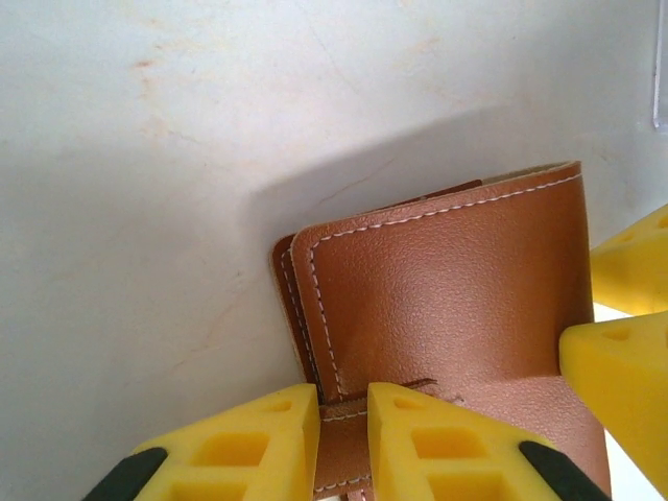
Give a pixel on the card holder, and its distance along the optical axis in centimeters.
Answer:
[449, 303], 9.1 centimeters

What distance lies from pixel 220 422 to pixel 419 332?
0.147 ft

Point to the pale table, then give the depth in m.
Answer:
(157, 157), 0.079 m

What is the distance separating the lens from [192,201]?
0.273ft

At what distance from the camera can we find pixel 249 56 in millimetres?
85

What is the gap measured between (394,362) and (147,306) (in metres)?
0.053

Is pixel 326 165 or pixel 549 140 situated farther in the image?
pixel 549 140

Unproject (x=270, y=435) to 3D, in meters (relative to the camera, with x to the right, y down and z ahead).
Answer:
(-0.011, 0.031, 0.068)

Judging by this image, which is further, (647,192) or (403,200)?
(647,192)

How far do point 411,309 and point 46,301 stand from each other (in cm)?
7.1

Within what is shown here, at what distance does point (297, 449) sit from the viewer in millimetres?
65

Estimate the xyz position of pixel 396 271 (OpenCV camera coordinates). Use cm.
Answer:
(1.3, 0.5, 8.7)

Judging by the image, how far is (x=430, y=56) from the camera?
10.6cm

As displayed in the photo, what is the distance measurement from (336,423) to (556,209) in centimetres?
6.9

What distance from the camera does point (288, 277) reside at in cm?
9.0

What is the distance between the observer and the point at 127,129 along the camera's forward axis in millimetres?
76

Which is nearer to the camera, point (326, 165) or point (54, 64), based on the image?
point (54, 64)

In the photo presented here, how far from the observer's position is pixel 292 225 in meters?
0.094

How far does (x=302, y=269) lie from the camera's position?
8.3cm
